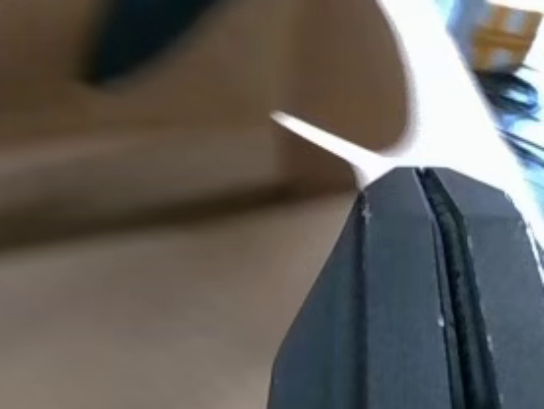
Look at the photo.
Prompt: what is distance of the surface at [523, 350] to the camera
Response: 2.4 in.

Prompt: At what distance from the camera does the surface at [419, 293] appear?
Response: 2.6 in.

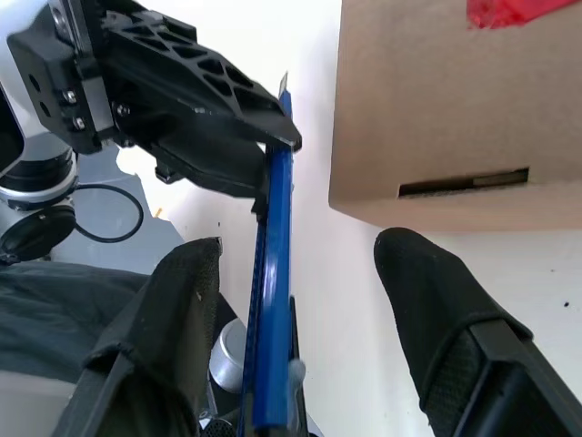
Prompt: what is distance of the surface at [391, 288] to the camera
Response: 3.6 in.

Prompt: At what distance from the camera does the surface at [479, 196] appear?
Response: 4.1 in.

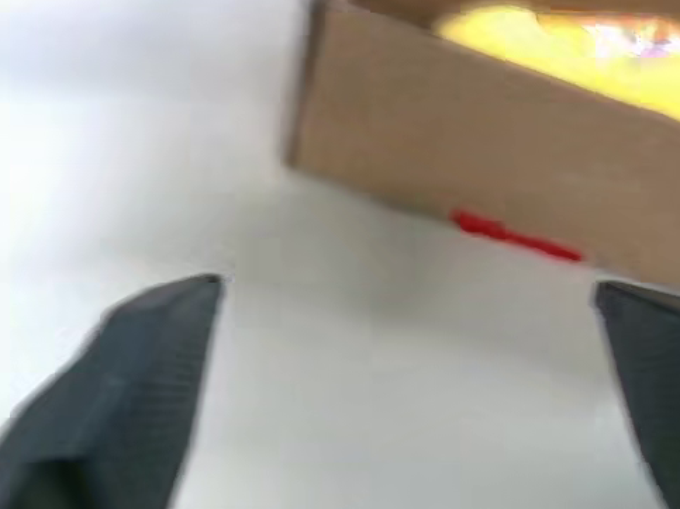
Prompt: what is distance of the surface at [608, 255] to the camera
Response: 7.2 in.

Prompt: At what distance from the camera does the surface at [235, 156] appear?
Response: 7.1 in.

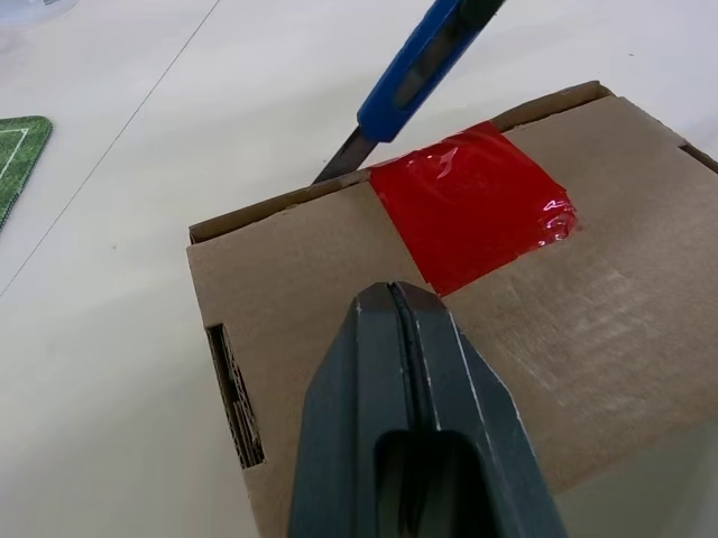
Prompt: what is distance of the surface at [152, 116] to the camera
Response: 12.3 in.

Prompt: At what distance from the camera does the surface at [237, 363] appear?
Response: 4.0 in.

